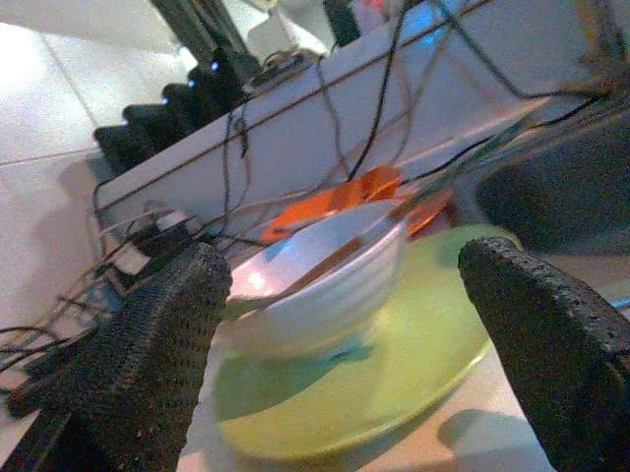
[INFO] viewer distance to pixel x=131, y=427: 6 centimetres
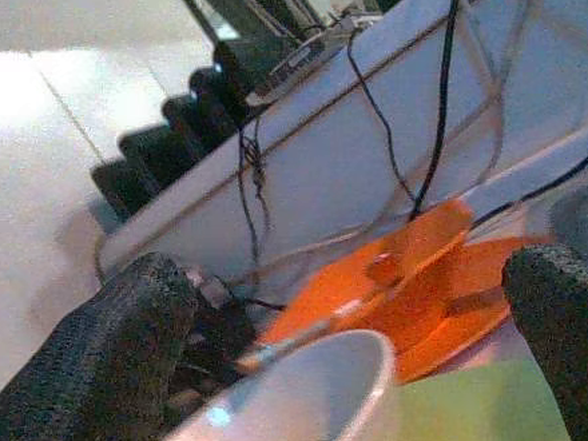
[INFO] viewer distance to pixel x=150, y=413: 8 centimetres
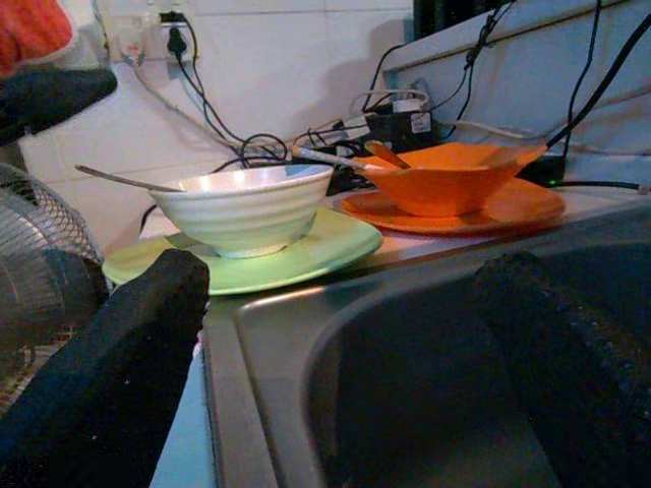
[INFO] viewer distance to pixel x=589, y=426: 7 centimetres
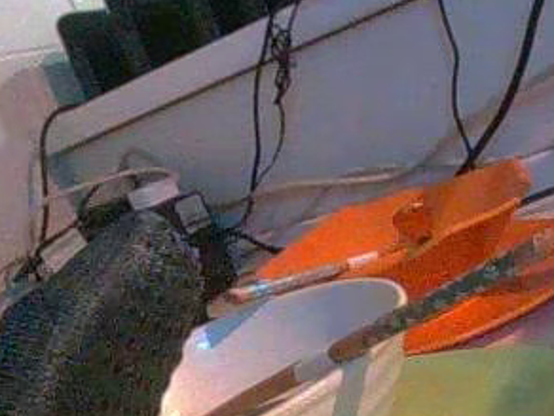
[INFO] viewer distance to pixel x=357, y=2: 64 centimetres
